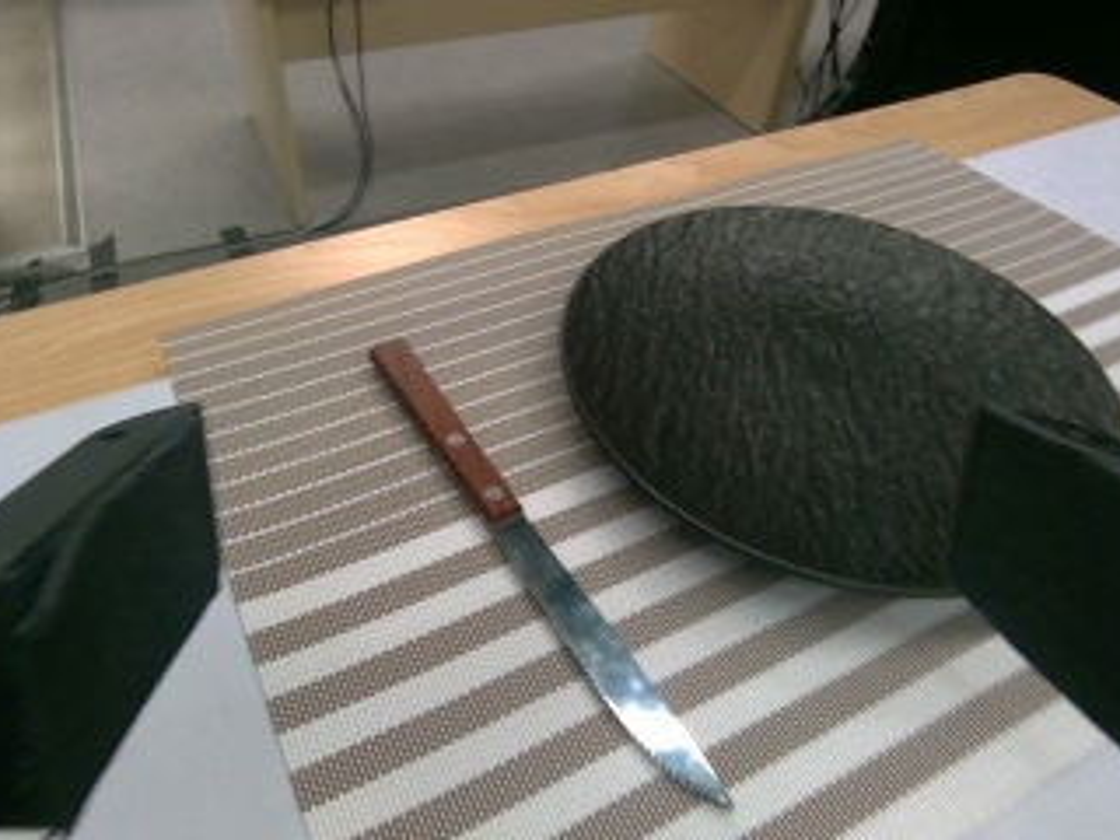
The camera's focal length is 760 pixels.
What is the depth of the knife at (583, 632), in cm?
26.7
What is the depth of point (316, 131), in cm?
192.3
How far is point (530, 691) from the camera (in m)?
0.224
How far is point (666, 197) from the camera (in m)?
0.448
